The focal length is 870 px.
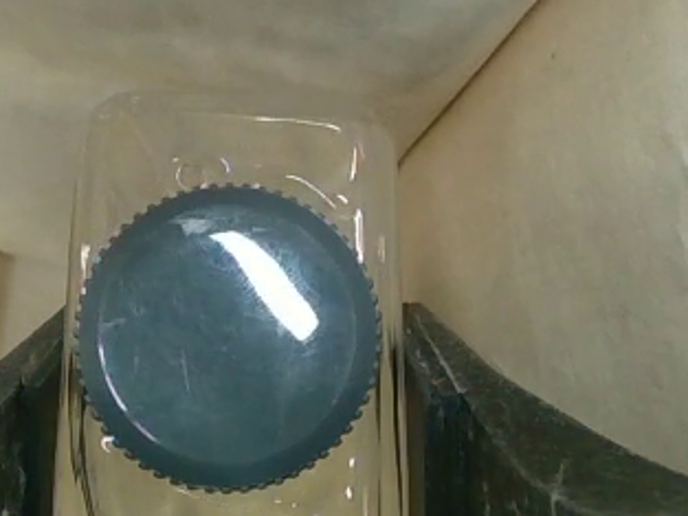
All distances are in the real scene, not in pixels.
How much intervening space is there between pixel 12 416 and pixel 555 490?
60 mm

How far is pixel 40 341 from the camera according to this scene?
0.121 m

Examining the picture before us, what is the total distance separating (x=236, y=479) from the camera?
0.092 metres

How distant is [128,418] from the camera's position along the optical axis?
9.0cm

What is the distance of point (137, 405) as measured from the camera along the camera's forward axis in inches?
3.57

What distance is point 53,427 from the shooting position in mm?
114

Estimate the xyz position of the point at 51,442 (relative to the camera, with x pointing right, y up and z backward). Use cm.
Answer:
(-3.9, -2.5, -11.4)

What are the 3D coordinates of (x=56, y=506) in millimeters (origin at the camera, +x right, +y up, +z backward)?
(-38, -33, -114)

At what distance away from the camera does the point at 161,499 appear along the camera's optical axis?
0.105m

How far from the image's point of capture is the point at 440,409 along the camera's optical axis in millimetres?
108

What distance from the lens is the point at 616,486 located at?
0.245ft

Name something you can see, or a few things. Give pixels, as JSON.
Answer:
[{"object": "clear bottle", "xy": [229, 152]}]
